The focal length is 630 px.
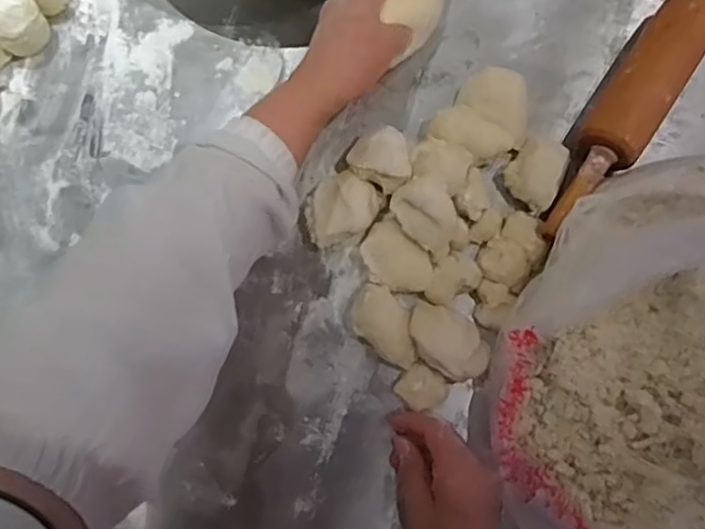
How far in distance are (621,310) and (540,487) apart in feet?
0.495

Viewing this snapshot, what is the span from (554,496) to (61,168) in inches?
19.14

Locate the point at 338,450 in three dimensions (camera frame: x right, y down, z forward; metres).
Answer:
(-0.011, 0.153, 0.514)

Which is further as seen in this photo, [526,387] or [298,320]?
[298,320]

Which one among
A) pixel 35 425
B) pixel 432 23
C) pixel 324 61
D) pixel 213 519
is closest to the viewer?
pixel 35 425

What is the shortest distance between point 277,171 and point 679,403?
1.141ft

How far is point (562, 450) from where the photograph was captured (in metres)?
0.478

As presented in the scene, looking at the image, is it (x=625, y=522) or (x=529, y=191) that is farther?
(x=529, y=191)

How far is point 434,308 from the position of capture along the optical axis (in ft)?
1.667

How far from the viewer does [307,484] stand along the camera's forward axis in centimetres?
50.7

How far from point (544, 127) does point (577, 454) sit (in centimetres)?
28.0

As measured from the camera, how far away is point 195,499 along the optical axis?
500mm

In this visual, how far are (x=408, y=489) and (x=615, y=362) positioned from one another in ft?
0.615

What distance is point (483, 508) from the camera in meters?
0.457

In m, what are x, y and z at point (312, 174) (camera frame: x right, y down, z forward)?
(-0.036, -0.080, 0.553)

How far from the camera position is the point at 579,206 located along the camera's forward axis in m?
0.490

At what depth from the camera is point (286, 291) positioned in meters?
0.533

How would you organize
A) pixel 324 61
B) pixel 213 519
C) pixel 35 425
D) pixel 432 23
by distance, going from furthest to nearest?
pixel 432 23 > pixel 213 519 > pixel 324 61 > pixel 35 425

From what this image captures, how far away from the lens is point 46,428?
0.276 metres

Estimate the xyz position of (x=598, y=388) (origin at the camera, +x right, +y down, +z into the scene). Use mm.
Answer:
(189, 95, 484)

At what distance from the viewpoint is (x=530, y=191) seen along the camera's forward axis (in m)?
0.517

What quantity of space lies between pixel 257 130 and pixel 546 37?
320mm

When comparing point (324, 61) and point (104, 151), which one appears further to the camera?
point (104, 151)
